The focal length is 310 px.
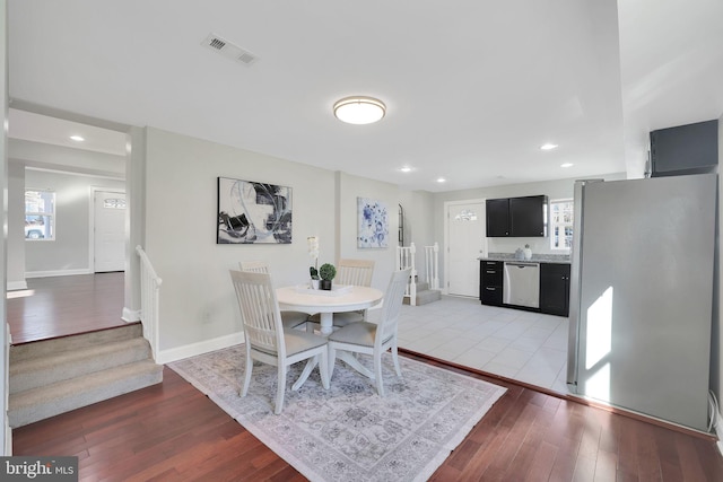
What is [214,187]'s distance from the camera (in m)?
3.44

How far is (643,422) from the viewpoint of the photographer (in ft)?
7.06

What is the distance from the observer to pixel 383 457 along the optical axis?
1.77 m

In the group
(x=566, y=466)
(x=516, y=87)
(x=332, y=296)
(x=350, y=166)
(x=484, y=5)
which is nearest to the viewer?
(x=484, y=5)

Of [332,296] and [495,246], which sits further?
[495,246]

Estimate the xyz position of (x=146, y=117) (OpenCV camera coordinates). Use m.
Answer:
(-1.95, -1.12, 2.79)

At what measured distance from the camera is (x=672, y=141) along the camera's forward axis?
2285 millimetres

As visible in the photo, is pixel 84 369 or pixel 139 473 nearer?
pixel 139 473

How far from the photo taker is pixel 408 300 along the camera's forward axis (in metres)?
6.04

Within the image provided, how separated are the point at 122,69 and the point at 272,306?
186 centimetres

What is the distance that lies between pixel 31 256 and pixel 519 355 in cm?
862

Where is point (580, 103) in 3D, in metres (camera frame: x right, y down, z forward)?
(1.75, -1.10, 2.46)

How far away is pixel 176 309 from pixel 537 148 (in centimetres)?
441

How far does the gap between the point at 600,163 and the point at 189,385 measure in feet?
18.5

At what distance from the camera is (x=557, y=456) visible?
1802mm

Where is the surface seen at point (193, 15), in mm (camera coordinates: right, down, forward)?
(-843, -1136, 1546)

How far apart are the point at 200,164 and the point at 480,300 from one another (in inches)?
210

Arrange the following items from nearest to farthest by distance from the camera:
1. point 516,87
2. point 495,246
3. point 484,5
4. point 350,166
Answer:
point 484,5 < point 516,87 < point 350,166 < point 495,246

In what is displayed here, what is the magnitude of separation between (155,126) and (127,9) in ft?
5.63

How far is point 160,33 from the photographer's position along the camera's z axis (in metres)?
1.67

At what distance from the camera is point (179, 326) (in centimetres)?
316

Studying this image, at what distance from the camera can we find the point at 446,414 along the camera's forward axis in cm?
220

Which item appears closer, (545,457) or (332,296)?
(545,457)
